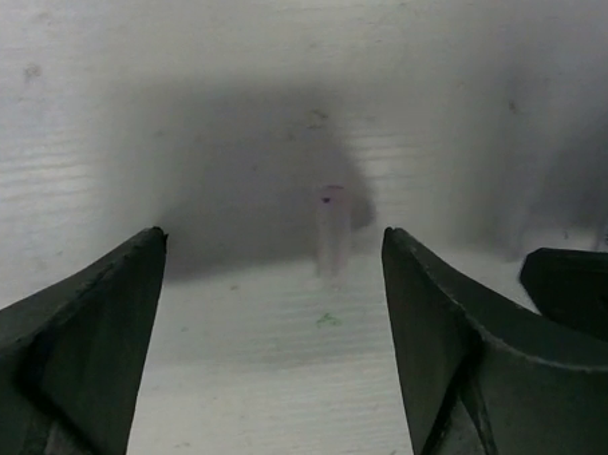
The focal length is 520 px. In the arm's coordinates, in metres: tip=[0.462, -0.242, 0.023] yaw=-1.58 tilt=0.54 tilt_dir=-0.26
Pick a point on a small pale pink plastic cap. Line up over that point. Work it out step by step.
Small pale pink plastic cap: pixel (331, 232)
Spot straight below the gripper: (278, 227)
Gap right in the image ≈ 0.016 m
Gap up in the image ≈ -0.003 m
Image right, in the arm's axes = (cos(yaw), sin(yaw)) = (cos(-1.58), sin(-1.58)) = (-0.009, -1.000)
Image up, in the arm's axes = (-sin(yaw), cos(yaw)) = (1.000, -0.009)
Move = gap right * image right + gap up * image up = 0.016 * (-0.009, -1.000) + (-0.003) * (1.000, -0.009) = (-0.003, -0.016) m
Target = tip + move = (0.462, -0.242) + (-0.003, -0.016) = (0.459, -0.258) m
Distance to move = sqrt((-0.003)^2 + (-0.016)^2) = 0.016 m
Already lined up (within 0.02 m)? 0.016 < 0.02, so yes
